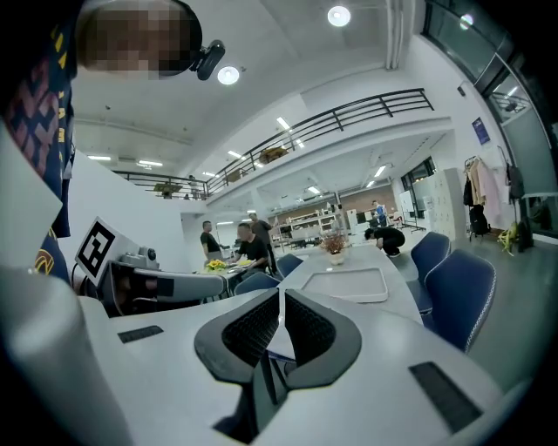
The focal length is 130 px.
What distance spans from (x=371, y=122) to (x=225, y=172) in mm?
4538

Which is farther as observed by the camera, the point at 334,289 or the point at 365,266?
the point at 365,266

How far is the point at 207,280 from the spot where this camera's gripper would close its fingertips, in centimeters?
8.0

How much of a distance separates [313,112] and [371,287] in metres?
4.112

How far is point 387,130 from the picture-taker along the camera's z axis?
6.362 ft

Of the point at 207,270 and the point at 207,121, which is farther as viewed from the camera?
the point at 207,121

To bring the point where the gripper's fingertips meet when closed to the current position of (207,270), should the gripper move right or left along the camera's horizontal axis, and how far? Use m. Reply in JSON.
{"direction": "left", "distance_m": 0.723}

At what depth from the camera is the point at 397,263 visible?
190.5 centimetres

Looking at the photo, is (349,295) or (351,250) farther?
(351,250)

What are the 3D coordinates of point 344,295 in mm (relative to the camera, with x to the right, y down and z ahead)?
(272, 297, 485)

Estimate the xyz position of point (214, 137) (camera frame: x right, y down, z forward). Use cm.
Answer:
(-252.5, -341.0, 421.5)

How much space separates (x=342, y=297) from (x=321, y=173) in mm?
4249

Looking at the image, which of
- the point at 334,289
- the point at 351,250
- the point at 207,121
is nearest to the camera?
the point at 334,289

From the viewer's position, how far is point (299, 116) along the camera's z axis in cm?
419.9

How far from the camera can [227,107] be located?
3.188 meters

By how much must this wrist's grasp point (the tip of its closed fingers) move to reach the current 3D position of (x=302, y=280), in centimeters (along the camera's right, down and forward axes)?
(14.3, 29.2, 68.2)

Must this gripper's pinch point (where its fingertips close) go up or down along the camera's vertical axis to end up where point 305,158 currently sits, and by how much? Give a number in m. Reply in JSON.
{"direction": "up", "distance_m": 1.600}

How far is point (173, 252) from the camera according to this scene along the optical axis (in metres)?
2.206

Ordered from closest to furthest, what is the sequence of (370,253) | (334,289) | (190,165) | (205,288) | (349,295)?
(205,288)
(349,295)
(334,289)
(370,253)
(190,165)

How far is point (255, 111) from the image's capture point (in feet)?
11.265

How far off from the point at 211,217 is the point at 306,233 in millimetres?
4343

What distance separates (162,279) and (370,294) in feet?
2.019

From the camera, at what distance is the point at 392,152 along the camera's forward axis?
2767mm

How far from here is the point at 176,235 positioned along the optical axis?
236.1 cm

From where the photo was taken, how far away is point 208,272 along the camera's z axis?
118.4 centimetres

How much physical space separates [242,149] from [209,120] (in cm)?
227.0

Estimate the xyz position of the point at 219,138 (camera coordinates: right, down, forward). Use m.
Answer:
(-2.363, -3.385, 4.278)
